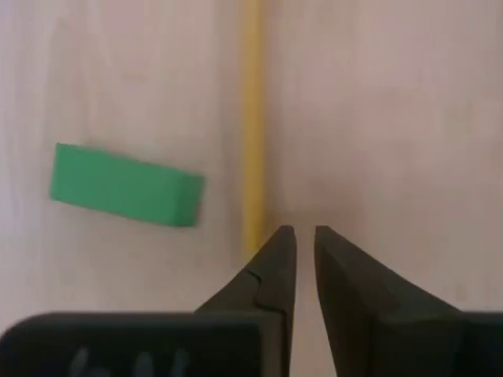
Operator: gripper to the green block at column 127, row 187: go left or go right?
Robot: Left.
Operator: gripper to the yellow pencil at column 253, row 125: go left or go right?
Robot: Left.
Operator: Along the line the hand is pointing, how far ahead of the fingertips does the green block at column 127, row 187 lie?
Robot: 1.1 cm.
Operator: Checking: how far is the yellow pencil at column 253, row 125 from my camera right now?
Robot: 11.6 cm.
